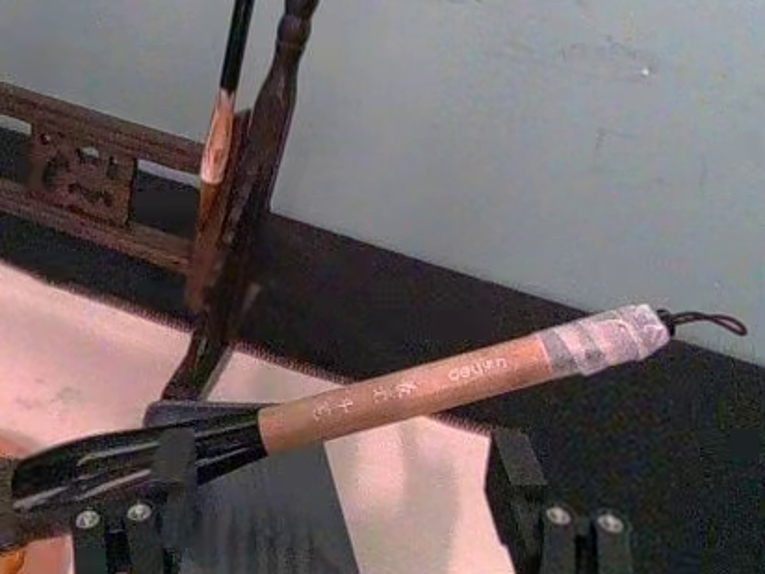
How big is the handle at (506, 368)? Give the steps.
True size ≈ 11.3 cm
Endpoints: (260, 437), (665, 324)
Apparent size = sqrt((665 - 260)^2 + (437 - 324)^2) = 420 px
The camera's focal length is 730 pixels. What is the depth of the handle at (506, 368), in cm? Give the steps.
Depth = focal length * true size / apparent size = 730 * 11.3 / 420 = 19.6 cm
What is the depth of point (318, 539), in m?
0.217
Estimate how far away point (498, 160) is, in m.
0.450
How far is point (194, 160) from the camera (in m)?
0.291
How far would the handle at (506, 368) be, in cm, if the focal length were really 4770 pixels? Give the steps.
Depth = focal length * true size / apparent size = 4770 * 11.3 / 420 = 128.3 cm
